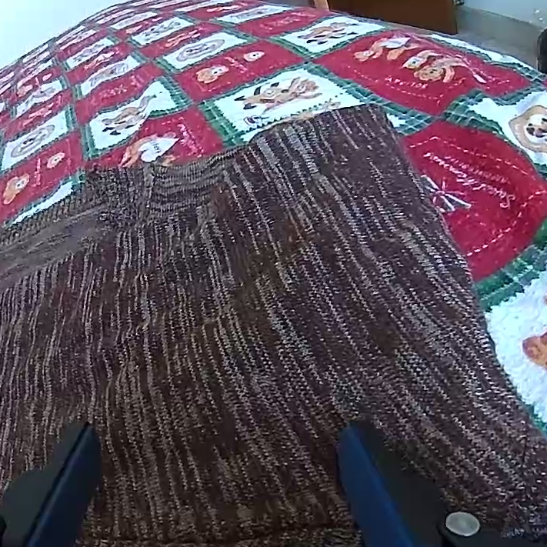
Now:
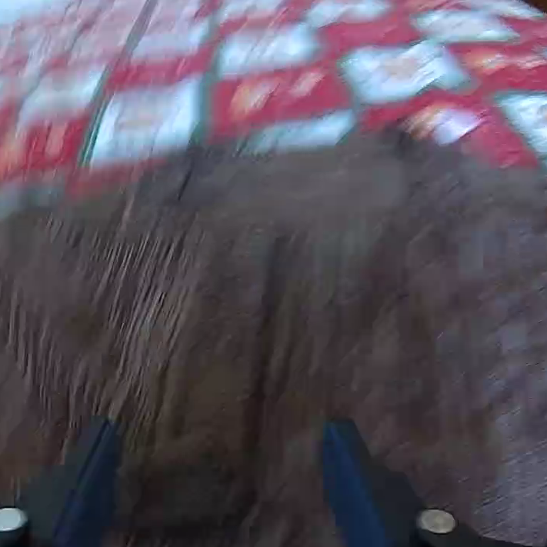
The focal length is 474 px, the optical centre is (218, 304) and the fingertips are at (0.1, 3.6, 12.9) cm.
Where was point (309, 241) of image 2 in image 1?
[14, 291]
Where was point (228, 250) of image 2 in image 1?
out of view
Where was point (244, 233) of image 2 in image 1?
out of view
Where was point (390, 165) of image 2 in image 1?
[89, 205]
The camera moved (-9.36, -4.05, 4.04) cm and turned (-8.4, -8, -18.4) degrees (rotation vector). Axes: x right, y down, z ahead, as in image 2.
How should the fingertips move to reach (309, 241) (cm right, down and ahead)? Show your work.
In image 1: (14, 291)
Lens distortion: too large to triangulate
Depth by eye: about 18.8 cm
Right of the camera = (x - centre x) * depth / focal length = (309 - 218) * 18.8 / 474 = 3.6 cm
Down from the camera = (y - centre y) * depth / focal length = (241 - 304) * 18.8 / 474 = -2.5 cm
Offset = (right, down, depth) - fingertips = (3.6, -2.5, 18.8) - (0.1, 3.6, 12.9) = (3.5, -6.1, 5.9) cm
Between the fingers? no
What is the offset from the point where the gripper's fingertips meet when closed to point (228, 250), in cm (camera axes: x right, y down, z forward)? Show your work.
In image 1: out of view, so can't triangulate
Depth by eye: about 19.6 cm
Right of the camera = (x - centre x) * depth / focal length = (228 - 218) * 19.6 / 474 = 0.4 cm
Down from the camera = (y - centre y) * depth / focal length = (250 - 304) * 19.6 / 474 = -2.2 cm
Offset = (right, down, depth) - fingertips = (0.4, -2.2, 19.6) - (0.1, 3.6, 12.9) = (0.3, -5.8, 6.7) cm
Between the fingers? no
